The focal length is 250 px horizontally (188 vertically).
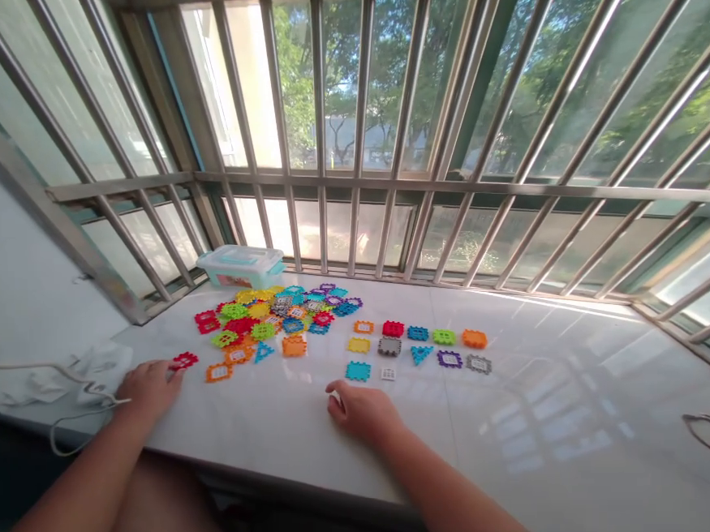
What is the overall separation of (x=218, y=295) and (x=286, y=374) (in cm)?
44.0

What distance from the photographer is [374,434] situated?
385mm

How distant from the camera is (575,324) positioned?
923mm

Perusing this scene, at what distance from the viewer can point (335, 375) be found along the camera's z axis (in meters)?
0.516

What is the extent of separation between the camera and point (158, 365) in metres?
0.477

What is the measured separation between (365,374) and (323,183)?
2.131ft

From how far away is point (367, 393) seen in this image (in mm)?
422

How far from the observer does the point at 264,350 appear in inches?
22.76

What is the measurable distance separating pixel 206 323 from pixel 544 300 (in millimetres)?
1075

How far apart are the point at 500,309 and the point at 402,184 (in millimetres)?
682

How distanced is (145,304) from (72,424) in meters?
0.391

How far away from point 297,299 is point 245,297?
6.56 inches

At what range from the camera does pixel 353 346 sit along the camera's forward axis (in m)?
0.600

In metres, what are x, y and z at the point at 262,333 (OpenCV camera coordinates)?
(-0.241, 0.229, 0.624)

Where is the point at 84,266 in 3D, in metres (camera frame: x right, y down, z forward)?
(-0.583, 0.002, 0.510)

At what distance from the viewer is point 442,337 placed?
0.641 meters

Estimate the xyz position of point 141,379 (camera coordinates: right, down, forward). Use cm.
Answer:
(-40.0, 27.9, 43.6)

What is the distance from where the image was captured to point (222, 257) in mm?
817
